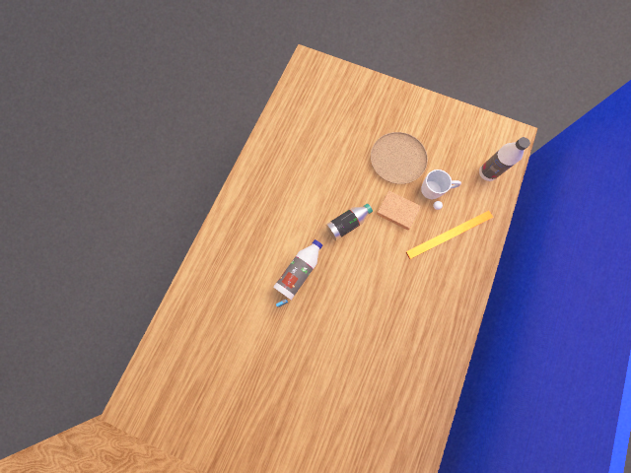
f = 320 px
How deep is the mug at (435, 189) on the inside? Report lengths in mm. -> 62
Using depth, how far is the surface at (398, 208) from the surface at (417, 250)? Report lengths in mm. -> 134
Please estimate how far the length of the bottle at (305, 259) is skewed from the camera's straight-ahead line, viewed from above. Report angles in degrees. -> 35
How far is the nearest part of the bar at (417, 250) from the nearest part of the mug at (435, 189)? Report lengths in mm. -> 100
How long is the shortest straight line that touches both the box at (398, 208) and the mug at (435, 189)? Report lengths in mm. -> 38
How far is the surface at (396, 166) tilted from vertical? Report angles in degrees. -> 90
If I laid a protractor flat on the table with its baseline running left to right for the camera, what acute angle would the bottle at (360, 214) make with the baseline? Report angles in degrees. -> 33
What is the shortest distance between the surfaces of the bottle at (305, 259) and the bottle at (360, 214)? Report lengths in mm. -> 41
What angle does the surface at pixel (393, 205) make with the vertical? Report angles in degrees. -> 90
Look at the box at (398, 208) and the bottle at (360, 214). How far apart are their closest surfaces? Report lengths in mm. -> 16
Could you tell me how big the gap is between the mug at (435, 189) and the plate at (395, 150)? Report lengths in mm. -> 18
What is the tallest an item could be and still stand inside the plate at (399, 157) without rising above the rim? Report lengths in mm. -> 13
